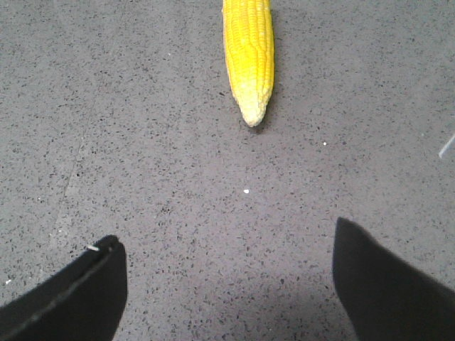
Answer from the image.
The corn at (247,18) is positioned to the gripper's right.
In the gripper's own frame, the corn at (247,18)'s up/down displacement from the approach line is 8.2 cm up.
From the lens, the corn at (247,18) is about 34.1 cm away.
